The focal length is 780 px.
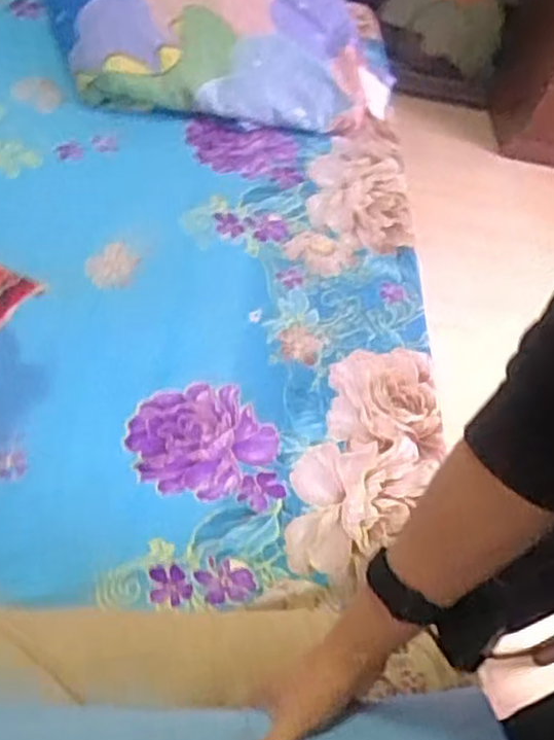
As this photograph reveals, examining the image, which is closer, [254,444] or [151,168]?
[254,444]

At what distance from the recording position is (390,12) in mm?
2223

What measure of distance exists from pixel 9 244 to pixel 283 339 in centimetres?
39.4

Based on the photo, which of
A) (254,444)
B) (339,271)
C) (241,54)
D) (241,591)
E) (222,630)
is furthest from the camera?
(241,54)

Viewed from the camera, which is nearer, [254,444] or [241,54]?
[254,444]

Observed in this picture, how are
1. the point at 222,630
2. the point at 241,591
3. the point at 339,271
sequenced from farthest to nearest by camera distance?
the point at 339,271 > the point at 241,591 > the point at 222,630

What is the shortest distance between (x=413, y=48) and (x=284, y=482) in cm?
166.2

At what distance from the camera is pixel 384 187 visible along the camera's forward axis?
135.6 centimetres

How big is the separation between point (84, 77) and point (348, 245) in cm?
49.7

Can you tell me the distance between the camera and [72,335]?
1003mm

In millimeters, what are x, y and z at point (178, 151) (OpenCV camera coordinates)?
(-160, -349, 1287)

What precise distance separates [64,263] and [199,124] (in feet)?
1.299

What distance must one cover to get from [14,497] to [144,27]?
2.731 feet

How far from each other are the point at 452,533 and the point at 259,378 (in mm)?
562

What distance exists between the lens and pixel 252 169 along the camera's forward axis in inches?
51.75

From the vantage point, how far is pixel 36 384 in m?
0.943

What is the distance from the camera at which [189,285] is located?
112.6 cm

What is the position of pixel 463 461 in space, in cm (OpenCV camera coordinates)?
(12.0, 6.0, 50.4)

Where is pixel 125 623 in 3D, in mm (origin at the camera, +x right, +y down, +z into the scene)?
(-144, 241, 720)

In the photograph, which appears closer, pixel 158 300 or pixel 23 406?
pixel 23 406

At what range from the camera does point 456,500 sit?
0.511 meters

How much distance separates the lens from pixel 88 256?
1093 mm

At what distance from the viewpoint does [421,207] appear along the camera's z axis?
201.5 cm
